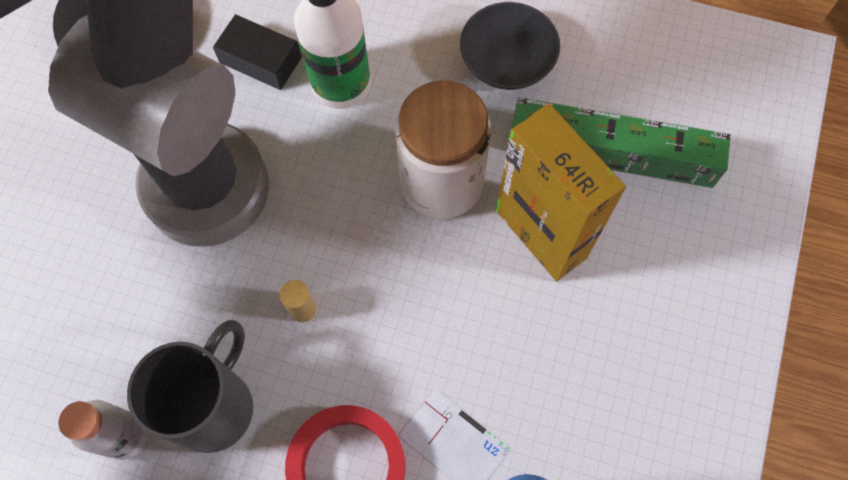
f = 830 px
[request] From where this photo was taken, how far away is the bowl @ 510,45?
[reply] 0.885 meters
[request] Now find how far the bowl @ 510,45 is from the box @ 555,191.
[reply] 0.282 meters
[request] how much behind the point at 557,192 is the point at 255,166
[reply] 0.148 meters
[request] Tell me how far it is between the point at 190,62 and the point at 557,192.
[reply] 0.298 meters
